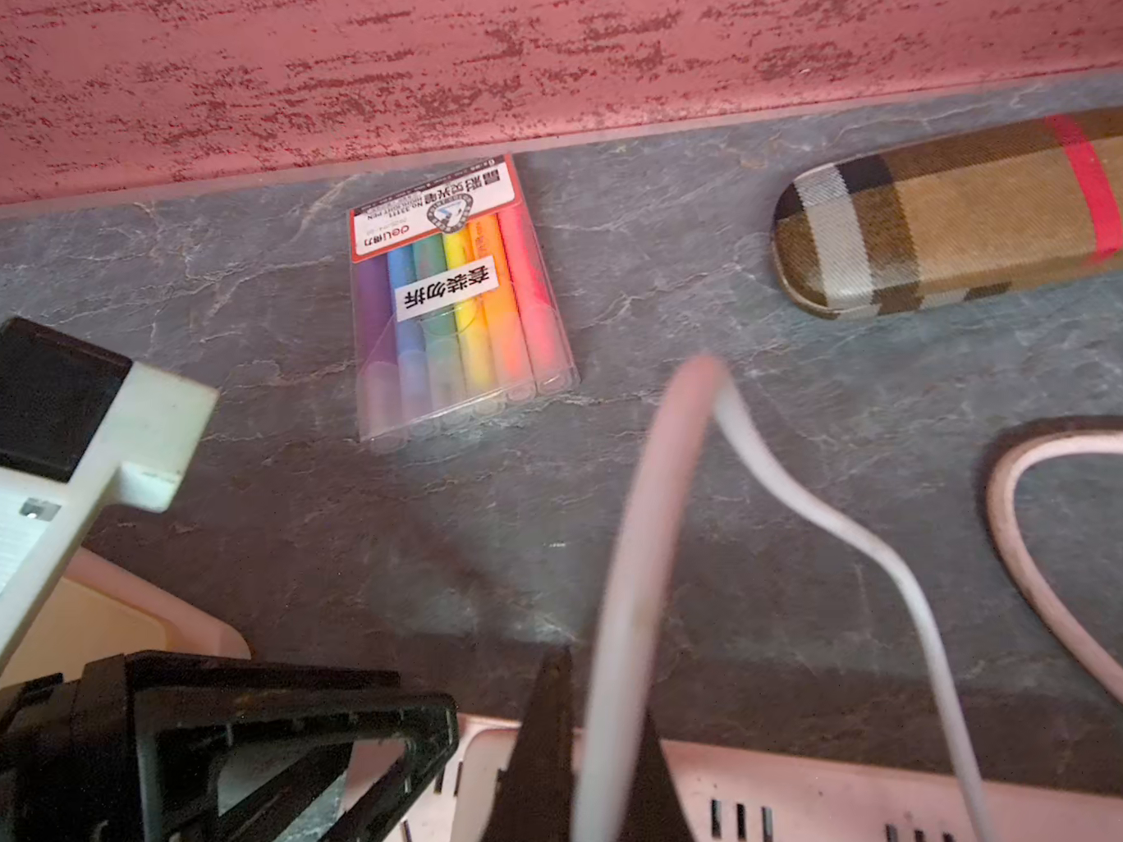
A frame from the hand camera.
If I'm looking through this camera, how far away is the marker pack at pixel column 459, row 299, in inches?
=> 10.2 in
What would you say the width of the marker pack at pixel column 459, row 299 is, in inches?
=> 3.8 in
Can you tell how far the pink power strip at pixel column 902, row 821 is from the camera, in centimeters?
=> 13.8 cm
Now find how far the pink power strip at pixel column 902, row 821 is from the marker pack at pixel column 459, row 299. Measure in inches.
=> 9.0 in
